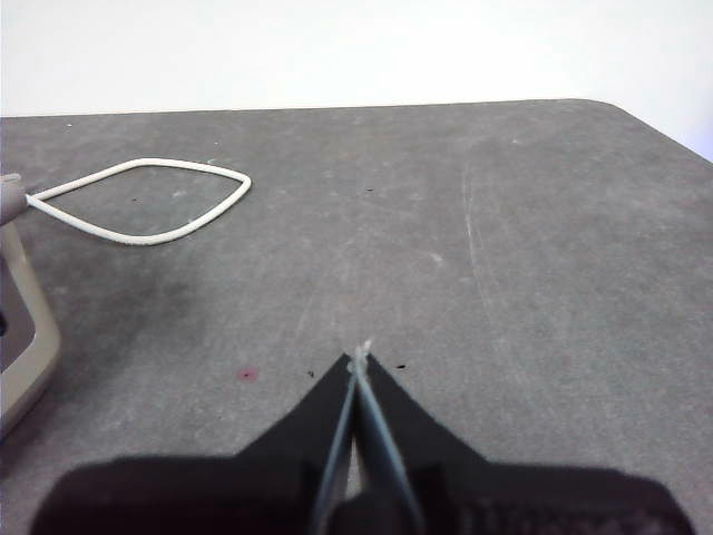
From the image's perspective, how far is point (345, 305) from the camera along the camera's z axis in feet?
1.12

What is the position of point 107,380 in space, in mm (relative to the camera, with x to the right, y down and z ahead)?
(-145, 65, 284)

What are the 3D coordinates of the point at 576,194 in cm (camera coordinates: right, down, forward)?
(20.3, -6.9, 48.6)

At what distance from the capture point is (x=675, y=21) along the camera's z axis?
2.282 ft

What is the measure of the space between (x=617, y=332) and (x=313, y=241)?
0.23m

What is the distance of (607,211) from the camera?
17.95 inches

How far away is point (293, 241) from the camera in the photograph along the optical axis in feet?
1.36

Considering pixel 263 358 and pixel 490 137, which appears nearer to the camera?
pixel 263 358

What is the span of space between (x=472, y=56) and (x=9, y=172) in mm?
590

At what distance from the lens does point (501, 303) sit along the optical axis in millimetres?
343

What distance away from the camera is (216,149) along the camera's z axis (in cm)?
59.0

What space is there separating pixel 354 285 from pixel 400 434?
27.4 cm

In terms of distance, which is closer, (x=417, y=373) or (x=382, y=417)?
(x=382, y=417)

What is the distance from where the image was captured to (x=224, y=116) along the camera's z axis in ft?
2.28

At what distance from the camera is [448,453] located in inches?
3.25

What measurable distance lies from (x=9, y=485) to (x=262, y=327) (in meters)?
0.15

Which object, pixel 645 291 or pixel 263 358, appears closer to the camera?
pixel 263 358
